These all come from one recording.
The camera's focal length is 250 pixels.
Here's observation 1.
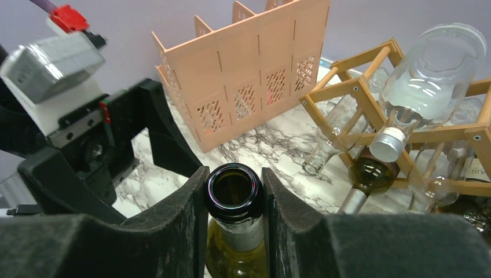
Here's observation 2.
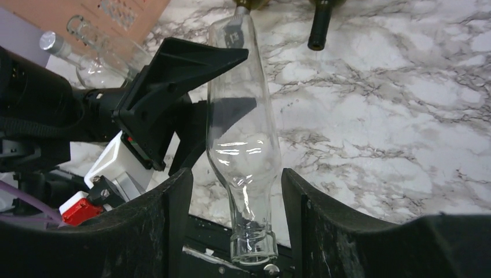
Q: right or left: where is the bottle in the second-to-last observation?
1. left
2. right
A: 2.
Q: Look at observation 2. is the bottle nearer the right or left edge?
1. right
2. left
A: 2.
